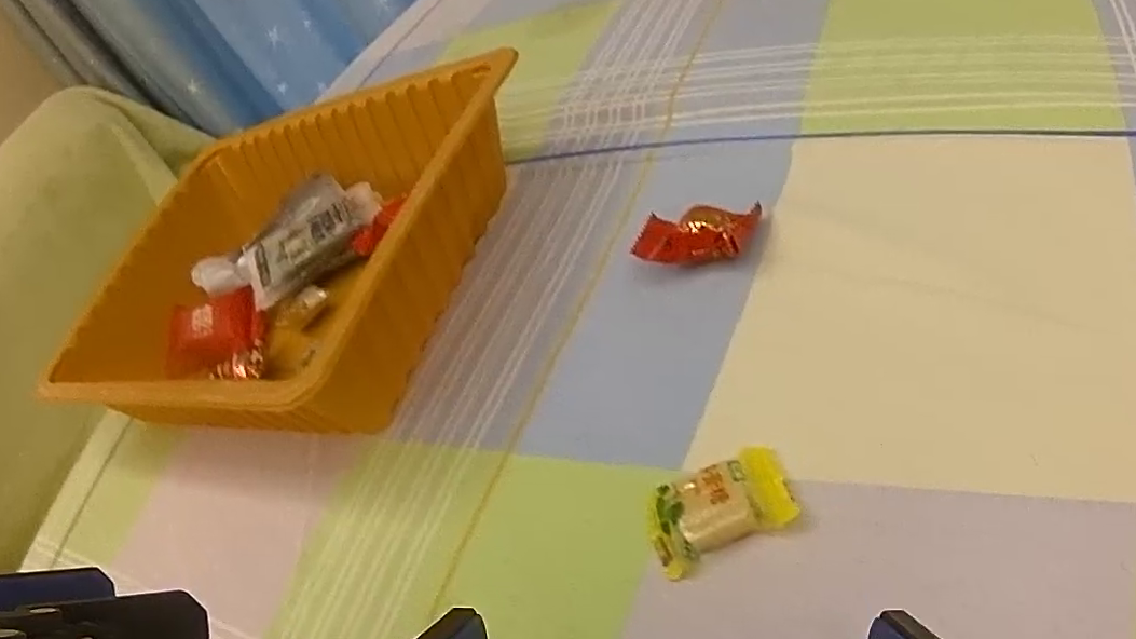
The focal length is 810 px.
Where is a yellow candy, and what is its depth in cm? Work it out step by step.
Location: (721, 511)
Edge pixels: (652, 541), (788, 478)
Apparent size = √((788 − 652)² + (541 − 478)²) = 150 px
Real size ≈ 4.7 cm
Distance = focal length × real size ÷ apparent size = 810 × 4.7 ÷ 150 = 25.4 cm
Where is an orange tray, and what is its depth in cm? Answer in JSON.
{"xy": [422, 322], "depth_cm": 33.9}
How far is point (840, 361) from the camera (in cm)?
27.2
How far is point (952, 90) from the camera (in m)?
0.334
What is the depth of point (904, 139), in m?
0.325
